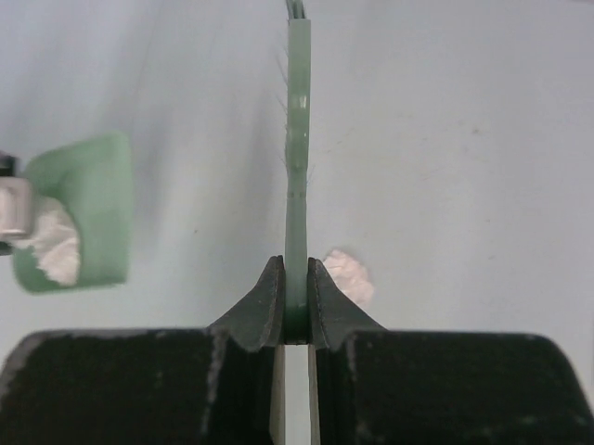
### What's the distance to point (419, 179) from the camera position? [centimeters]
I'd estimate 48.9cm.

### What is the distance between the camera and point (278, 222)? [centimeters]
I'd estimate 48.7cm.

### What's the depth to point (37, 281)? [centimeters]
Looks like 32.8cm.

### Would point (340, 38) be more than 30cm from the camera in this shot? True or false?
True.

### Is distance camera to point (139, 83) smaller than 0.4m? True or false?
False.

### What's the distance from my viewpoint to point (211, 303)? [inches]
About 18.5in from the camera.

